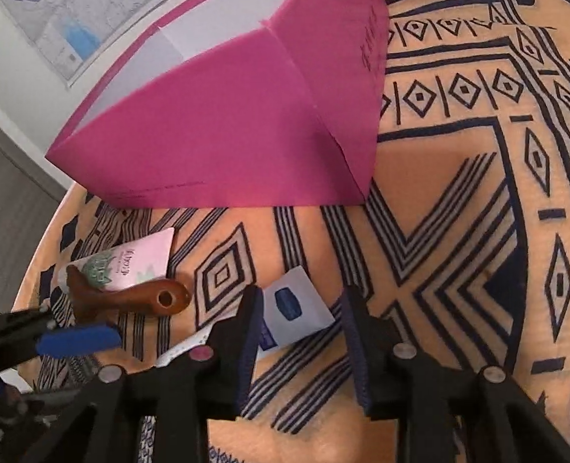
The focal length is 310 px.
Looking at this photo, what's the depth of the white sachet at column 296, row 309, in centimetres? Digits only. 13.6
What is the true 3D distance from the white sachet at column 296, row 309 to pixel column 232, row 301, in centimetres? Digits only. 4.7
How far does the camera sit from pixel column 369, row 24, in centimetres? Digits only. 17.5
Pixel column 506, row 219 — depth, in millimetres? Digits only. 112
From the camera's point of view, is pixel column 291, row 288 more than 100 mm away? Yes.
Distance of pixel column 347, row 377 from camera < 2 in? No.
